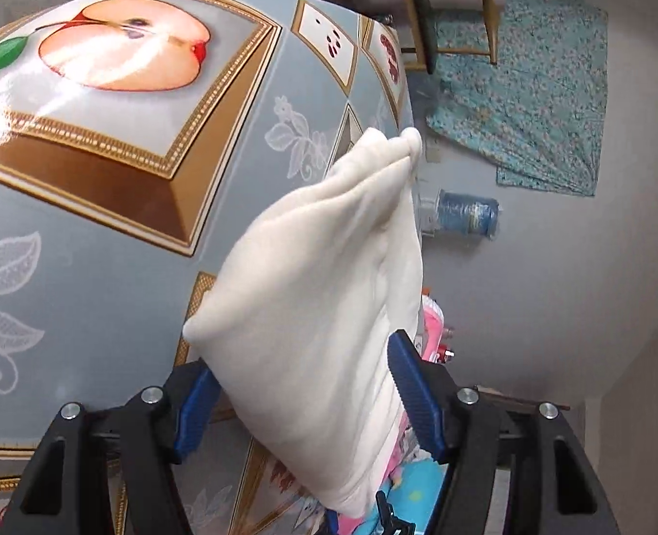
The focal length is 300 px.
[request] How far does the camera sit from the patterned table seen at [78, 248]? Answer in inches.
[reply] Roughly 2.5 in.
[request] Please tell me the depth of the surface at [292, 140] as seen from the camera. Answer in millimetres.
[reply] Around 151 mm.
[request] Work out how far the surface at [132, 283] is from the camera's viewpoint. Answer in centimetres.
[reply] The camera is 8.2 cm from the surface at [132, 283].
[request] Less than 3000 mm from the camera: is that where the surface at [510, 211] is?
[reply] Yes.
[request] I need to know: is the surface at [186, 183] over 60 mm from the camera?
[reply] Yes.
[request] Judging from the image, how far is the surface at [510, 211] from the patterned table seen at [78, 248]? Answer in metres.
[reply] About 2.117 m apart.
